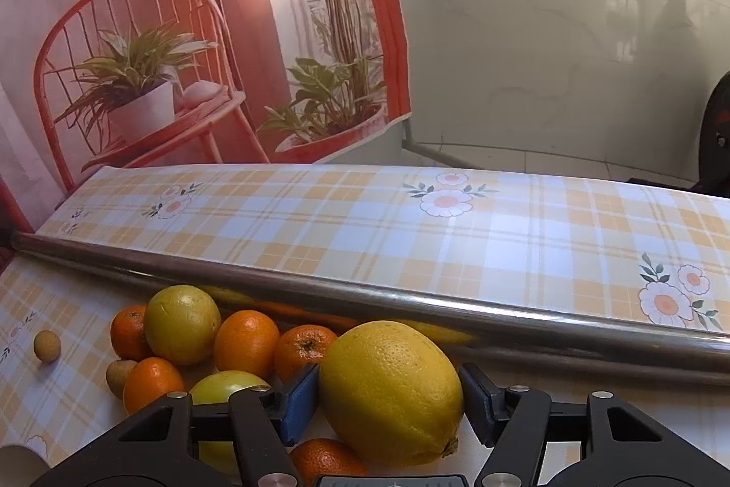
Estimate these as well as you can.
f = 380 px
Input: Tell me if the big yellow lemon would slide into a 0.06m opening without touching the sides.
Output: yes
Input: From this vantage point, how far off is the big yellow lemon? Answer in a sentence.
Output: Looking through the camera, the big yellow lemon is about 0.112m away.
